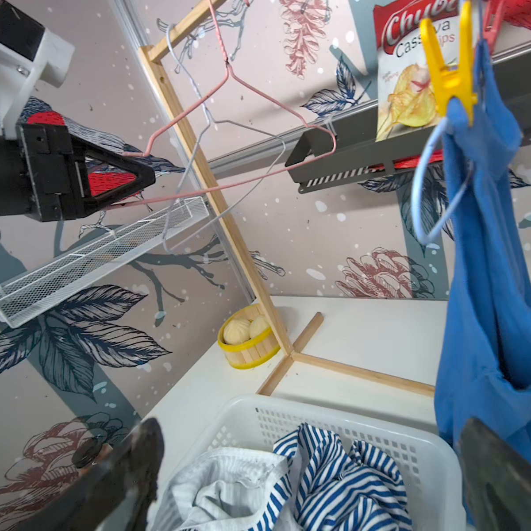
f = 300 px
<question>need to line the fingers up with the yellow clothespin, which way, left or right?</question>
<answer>right</answer>
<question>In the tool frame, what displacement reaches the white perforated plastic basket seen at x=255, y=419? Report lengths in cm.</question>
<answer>left by 8.8 centimetres, down by 33.9 centimetres, forward by 26.2 centimetres</answer>
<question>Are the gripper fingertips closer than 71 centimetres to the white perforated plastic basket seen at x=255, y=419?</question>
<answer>yes</answer>
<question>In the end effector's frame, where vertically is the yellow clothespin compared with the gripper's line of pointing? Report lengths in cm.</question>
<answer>up by 9.7 centimetres</answer>
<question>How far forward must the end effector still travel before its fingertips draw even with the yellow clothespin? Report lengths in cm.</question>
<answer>about 10.8 centimetres</answer>
